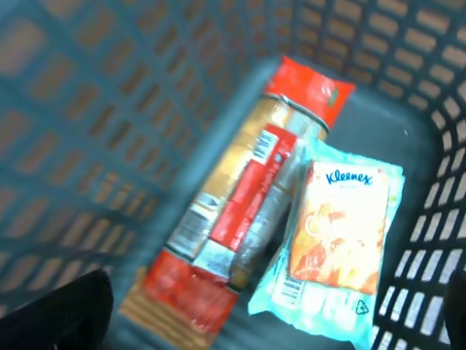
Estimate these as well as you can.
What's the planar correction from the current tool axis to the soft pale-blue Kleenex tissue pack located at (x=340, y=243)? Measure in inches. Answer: right: 1.6in / down: 1.8in
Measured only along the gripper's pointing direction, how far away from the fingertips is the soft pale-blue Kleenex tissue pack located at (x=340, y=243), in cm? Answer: 8.0cm
